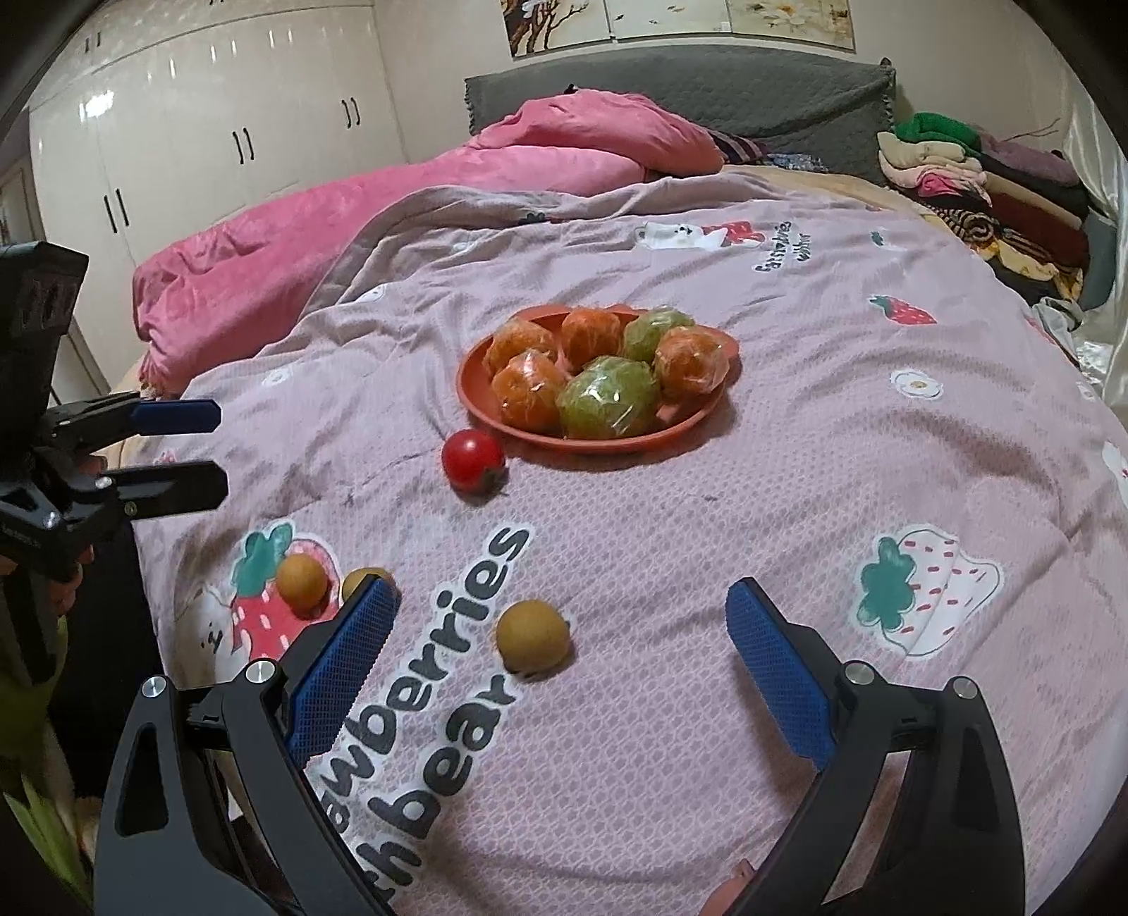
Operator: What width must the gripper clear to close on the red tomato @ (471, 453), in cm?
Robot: ~3.0 cm
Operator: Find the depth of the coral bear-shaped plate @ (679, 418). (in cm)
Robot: ~20.9 cm
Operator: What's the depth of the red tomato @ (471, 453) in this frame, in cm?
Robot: ~19.7 cm
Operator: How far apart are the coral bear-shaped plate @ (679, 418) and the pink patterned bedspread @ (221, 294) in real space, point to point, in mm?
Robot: ~537 mm
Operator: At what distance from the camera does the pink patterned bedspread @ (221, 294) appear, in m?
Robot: ~0.379 m
